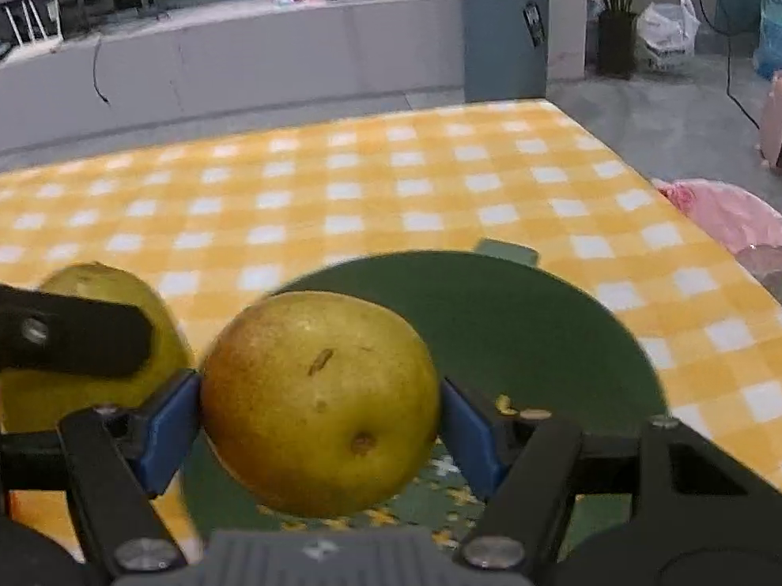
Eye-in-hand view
How wide must the gripper open to fit around the yellow-green fruit at (319, 403) in centimetres?
5.1 cm
Which would the camera see as farther away: the green plate at (508, 329) or the yellow-green fruit at (319, 403)?
The green plate
